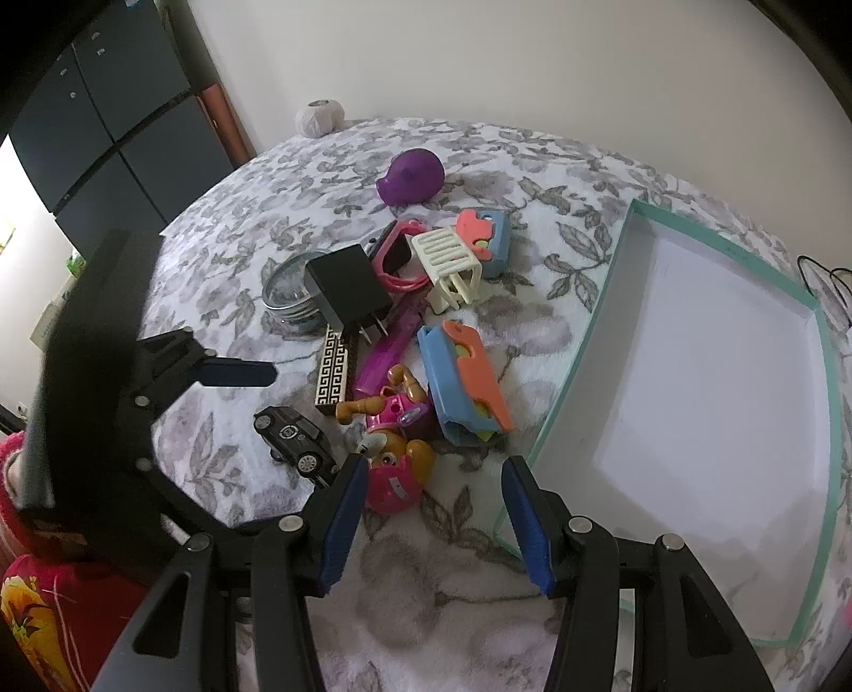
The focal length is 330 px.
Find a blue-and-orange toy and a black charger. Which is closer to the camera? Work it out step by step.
Blue-and-orange toy: at (464, 384), depth ~ 16.2 cm
Black charger: at (349, 290), depth ~ 19.3 cm
Depths: 16.2 < 19.3
Closer: blue-and-orange toy
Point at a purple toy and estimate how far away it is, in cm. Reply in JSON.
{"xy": [413, 176], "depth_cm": 27.7}
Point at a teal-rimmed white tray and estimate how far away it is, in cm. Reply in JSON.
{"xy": [701, 399], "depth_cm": 15.4}
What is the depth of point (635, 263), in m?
0.215
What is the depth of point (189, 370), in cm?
15.1
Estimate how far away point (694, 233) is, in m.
0.200
